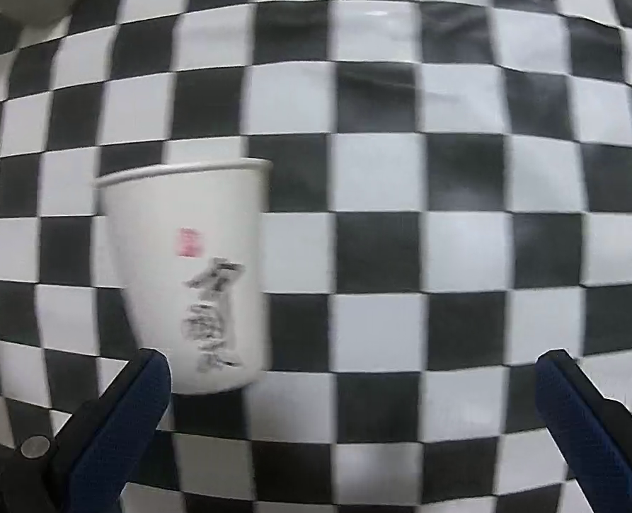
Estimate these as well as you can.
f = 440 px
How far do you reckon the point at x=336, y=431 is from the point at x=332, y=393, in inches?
0.9 inches

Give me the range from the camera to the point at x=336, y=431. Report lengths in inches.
8.5 inches

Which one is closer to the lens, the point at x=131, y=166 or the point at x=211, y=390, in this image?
The point at x=211, y=390

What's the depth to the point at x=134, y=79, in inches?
8.8 inches

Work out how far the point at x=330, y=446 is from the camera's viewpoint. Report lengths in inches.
8.5 inches

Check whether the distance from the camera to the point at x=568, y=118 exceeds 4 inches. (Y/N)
Y

